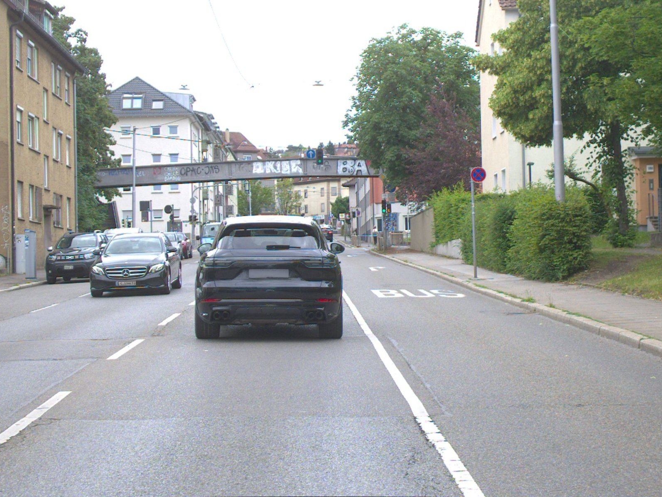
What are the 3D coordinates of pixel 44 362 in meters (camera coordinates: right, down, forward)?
(-3.34, 1.31, 16.46)

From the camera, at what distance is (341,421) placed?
1133 cm

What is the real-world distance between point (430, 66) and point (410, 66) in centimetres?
274

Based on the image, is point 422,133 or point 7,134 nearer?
point 7,134

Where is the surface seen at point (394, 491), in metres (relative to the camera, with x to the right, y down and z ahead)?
(0.37, 1.42, 8.37)

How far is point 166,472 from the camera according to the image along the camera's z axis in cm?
894

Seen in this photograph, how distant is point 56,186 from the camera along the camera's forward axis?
192 ft

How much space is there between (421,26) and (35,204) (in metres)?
30.2

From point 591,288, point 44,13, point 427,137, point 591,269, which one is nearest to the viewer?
point 591,288

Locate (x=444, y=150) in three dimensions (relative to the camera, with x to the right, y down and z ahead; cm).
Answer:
(583, -499, 7268)

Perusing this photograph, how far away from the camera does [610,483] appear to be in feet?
28.0

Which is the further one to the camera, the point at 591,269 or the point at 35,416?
the point at 591,269

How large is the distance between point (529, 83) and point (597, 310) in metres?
20.8

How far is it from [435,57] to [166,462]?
2761 inches

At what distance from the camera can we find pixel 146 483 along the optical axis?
857 centimetres

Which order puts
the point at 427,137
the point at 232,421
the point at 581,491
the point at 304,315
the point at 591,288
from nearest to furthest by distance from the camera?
the point at 581,491 < the point at 232,421 < the point at 304,315 < the point at 591,288 < the point at 427,137

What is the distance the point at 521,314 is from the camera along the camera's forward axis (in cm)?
2464

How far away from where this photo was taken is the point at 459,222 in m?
61.6

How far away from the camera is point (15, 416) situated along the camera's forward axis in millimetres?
11658

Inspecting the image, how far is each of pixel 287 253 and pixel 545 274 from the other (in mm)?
17804

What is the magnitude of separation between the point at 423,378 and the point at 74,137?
169 feet

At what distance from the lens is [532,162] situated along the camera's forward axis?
2305 inches

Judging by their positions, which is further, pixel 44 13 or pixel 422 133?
pixel 422 133
